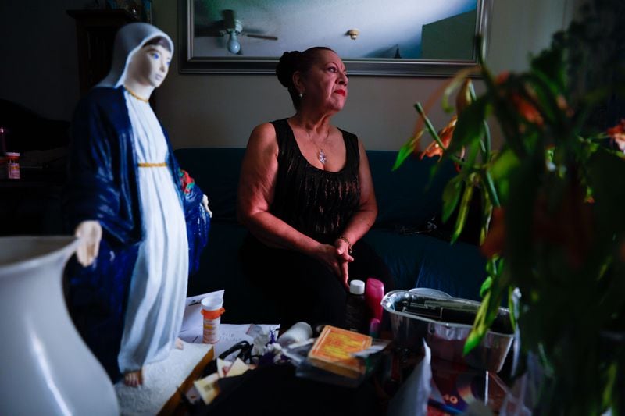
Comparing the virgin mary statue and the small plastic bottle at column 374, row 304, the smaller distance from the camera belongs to the virgin mary statue.
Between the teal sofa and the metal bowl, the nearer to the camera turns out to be the metal bowl.
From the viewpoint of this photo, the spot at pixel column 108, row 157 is 645 millimetres away.
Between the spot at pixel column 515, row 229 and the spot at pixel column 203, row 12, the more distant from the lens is the spot at pixel column 203, row 12.
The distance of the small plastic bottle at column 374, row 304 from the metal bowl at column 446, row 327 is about 218 millimetres.
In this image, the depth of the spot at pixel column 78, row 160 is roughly 631 millimetres.
